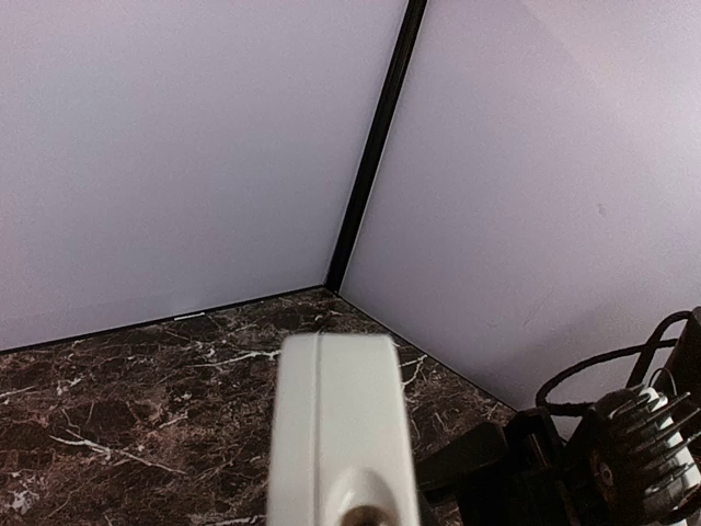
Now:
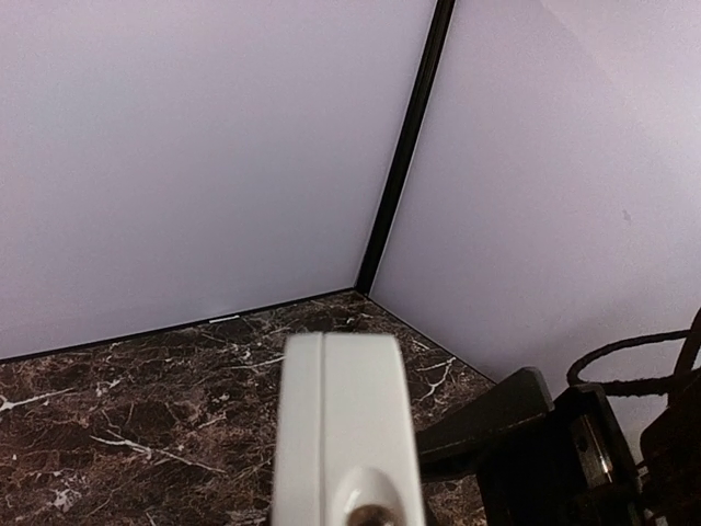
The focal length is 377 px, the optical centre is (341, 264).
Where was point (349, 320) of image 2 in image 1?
[318, 317]
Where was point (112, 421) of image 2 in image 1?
[72, 420]
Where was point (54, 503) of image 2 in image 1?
[12, 505]
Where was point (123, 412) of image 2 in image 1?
[83, 411]
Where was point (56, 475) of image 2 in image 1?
[14, 475]
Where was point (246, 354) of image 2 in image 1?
[211, 352]
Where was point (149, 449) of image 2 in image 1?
[108, 450]
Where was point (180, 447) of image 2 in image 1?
[140, 447]
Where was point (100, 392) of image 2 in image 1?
[60, 391]
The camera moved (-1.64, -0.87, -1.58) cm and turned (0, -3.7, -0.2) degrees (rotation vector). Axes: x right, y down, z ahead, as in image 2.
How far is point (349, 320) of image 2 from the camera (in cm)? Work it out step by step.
In image 1: (318, 317)
Lens distortion: small
Without the rotation = (318, 317) rotated by (0, 3.7, 0.2) degrees = (342, 317)
Shift in x = 342 - 349 = -7 px, too small to triangulate
Depth by eye ≈ 76.7 cm
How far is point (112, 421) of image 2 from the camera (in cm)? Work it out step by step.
In image 1: (72, 420)
Lens distortion: too large to triangulate
Depth by eye ≈ 37.9 cm
